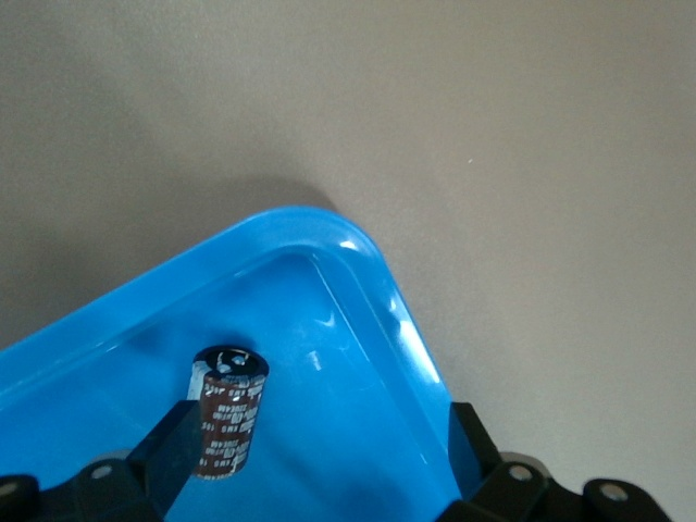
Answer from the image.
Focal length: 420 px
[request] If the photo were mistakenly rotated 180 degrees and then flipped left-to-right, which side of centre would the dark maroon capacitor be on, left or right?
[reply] left
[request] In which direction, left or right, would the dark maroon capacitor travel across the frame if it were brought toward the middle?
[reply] right
